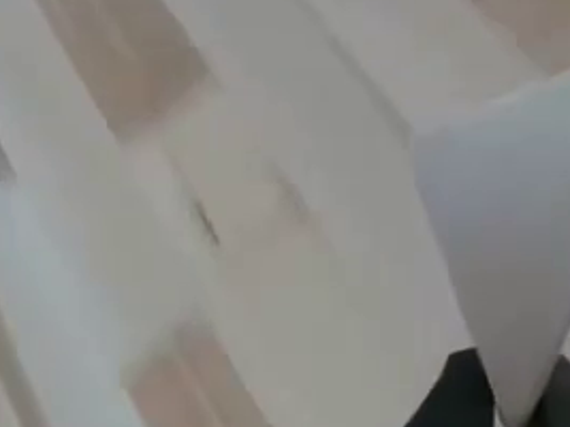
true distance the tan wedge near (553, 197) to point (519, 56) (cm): 14.5
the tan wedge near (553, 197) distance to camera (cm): 9.1
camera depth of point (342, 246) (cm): 23.2
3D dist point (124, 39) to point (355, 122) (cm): 11.3
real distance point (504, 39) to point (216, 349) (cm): 14.3
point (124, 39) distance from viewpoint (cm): 30.3
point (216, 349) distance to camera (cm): 24.3
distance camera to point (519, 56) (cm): 22.2
